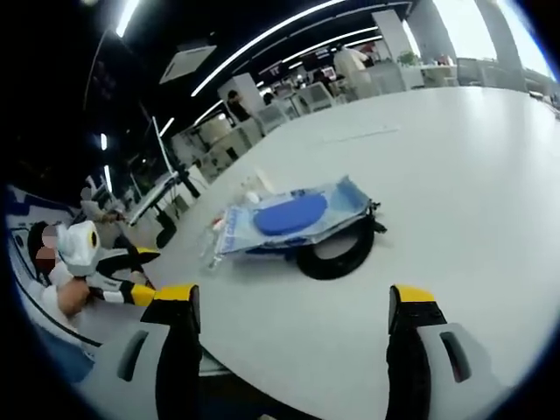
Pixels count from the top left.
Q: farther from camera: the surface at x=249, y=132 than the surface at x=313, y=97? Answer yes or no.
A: yes
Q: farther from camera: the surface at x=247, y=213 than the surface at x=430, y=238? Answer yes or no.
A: yes
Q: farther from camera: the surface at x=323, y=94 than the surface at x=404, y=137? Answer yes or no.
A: yes
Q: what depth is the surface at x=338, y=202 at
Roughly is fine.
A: Its depth is about 25 cm.
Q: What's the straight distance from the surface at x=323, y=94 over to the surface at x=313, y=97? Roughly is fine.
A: Around 22 cm, point to point.
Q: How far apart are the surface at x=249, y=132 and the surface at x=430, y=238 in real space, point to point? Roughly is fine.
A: About 397 cm apart.
